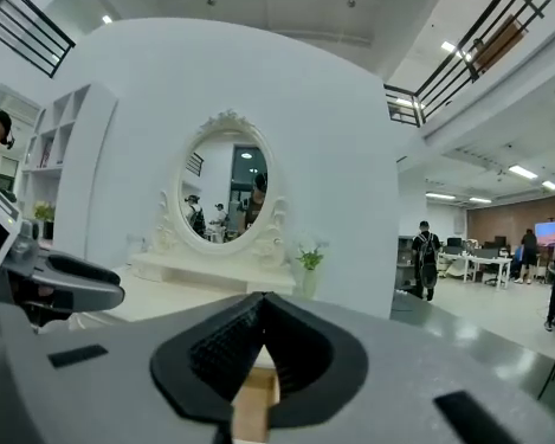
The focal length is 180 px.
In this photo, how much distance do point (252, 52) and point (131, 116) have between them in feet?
2.968

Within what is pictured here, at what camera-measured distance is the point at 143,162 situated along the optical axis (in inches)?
32.87

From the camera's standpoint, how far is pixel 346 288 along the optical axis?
793 millimetres

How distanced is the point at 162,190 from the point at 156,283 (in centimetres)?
45.4

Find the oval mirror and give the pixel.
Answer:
(225, 186)

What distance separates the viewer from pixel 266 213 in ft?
2.543

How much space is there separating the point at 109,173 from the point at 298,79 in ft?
4.306

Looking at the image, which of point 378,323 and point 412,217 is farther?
point 412,217

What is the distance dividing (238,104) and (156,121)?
0.523 m

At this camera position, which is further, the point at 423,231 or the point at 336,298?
the point at 423,231

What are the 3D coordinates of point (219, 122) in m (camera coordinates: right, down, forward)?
(-0.286, -0.494, 0.779)

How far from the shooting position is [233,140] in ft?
2.729

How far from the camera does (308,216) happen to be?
2.615 feet

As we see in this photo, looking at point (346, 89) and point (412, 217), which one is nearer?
point (346, 89)

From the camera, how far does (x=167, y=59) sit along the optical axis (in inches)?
33.15

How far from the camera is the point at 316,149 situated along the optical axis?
81.1 cm

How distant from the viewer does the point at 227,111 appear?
0.761 metres

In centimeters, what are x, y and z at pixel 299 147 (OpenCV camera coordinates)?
(11.1, -35.6, 80.9)
